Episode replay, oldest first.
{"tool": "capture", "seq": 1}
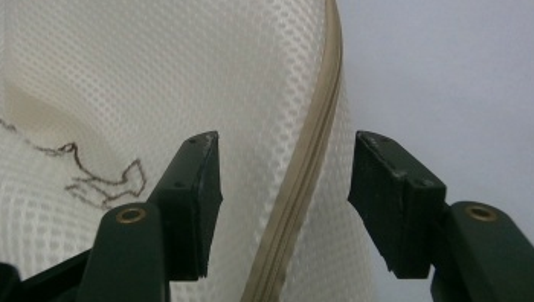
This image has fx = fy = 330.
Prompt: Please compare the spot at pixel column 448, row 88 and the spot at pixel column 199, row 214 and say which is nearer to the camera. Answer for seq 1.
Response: The spot at pixel column 199, row 214

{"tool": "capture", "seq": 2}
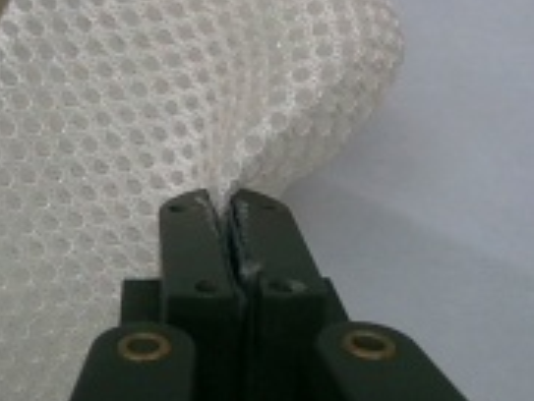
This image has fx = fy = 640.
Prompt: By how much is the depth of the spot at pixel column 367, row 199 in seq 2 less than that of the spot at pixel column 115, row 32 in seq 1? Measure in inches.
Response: 2.5 inches

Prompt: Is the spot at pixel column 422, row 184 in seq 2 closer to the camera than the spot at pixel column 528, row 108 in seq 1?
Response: Yep

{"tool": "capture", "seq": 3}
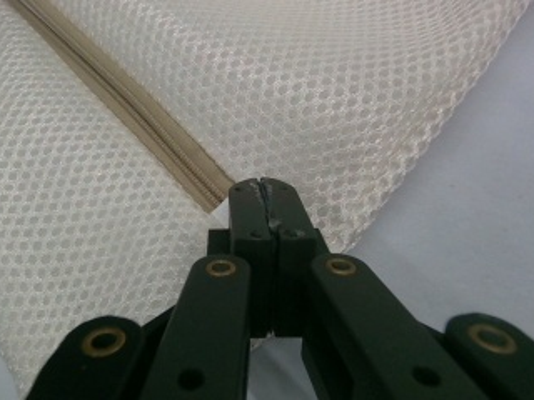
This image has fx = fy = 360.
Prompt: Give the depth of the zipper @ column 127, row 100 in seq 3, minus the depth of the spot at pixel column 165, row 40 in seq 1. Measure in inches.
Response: -2.1 inches

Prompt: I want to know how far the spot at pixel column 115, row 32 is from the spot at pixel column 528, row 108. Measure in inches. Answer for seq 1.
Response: 9.7 inches

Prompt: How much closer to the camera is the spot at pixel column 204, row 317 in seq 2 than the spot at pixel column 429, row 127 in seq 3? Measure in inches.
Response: 1.0 inches

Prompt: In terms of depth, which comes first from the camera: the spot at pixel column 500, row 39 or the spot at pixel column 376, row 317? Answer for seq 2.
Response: The spot at pixel column 376, row 317

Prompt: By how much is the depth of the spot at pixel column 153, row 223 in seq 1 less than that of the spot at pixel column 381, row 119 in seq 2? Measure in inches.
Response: 2.9 inches

